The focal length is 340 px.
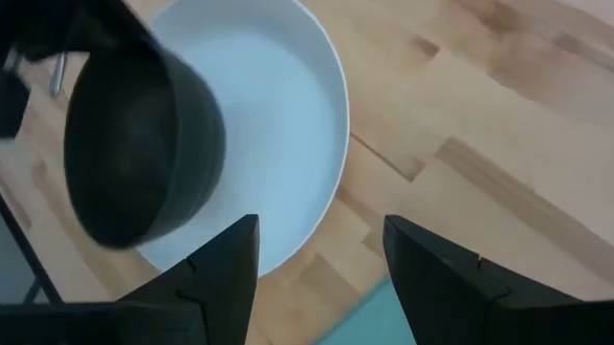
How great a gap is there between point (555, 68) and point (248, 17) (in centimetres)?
23.5

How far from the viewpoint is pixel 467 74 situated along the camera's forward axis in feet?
0.773

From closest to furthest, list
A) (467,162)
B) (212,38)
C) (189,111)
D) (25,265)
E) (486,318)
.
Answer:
1. (486,318)
2. (189,111)
3. (467,162)
4. (212,38)
5. (25,265)

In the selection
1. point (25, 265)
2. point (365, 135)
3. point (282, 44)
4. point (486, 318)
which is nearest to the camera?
point (486, 318)

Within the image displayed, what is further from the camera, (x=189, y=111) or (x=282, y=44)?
(x=282, y=44)

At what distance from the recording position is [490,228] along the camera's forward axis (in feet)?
0.739

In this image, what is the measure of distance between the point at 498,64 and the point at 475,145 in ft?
0.182

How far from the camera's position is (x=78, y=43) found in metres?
0.199

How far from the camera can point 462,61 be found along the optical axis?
0.779 feet

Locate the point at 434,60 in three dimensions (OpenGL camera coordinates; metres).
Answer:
(0.091, 0.080, -0.245)

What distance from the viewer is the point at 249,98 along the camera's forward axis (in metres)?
0.304

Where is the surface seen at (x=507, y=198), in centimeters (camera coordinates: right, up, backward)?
(13.0, -1.7, -22.3)

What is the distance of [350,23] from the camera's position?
27.1 centimetres

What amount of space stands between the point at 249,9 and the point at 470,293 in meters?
0.293

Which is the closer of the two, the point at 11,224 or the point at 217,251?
the point at 217,251

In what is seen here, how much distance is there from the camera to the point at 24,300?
0.425 metres

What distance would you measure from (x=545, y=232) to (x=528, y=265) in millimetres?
23

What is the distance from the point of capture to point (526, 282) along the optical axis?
69 mm

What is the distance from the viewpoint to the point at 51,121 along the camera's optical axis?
0.422 meters

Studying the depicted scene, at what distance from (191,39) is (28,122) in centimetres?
29.2

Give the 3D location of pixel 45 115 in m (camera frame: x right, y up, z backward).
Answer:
(-0.340, 0.074, -0.429)

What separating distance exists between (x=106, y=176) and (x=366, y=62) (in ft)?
0.737

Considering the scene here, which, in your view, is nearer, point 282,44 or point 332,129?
point 332,129
